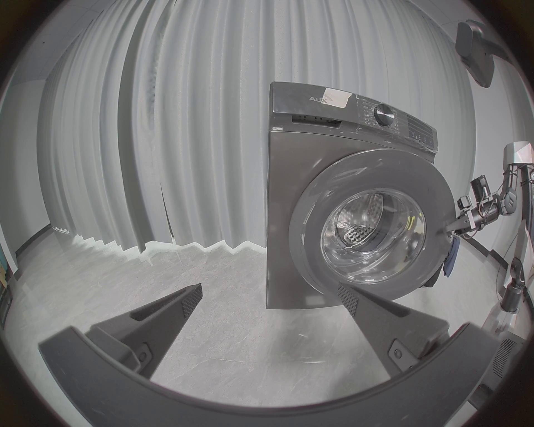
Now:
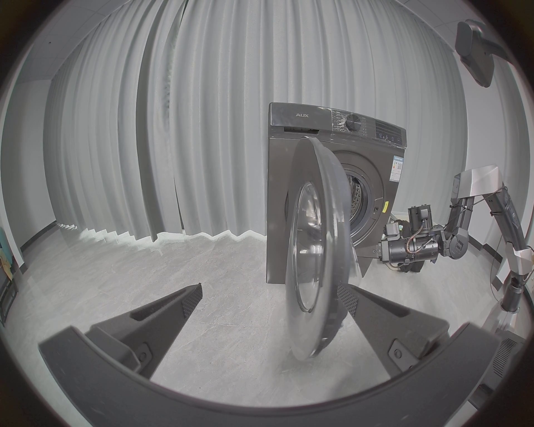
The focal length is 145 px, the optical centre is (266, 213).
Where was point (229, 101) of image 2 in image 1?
[222, 92]
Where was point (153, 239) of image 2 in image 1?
[141, 250]
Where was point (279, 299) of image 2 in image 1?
[281, 328]
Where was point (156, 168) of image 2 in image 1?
[141, 170]
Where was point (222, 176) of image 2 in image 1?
[214, 180]
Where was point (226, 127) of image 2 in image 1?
[219, 122]
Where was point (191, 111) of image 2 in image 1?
[179, 105]
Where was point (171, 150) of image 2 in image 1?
[157, 150]
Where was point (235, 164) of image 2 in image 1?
[230, 165]
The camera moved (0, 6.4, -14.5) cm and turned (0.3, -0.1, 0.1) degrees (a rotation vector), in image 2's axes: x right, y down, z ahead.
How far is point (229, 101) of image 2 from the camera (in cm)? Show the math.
Same point in image 1: (222, 92)
Lens distortion: too large to triangulate
Depth by eye ≈ 80.2 cm
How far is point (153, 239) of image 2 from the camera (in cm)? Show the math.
Same point in image 1: (141, 250)
Lens distortion: too large to triangulate
Depth by eye ≈ 95.2 cm
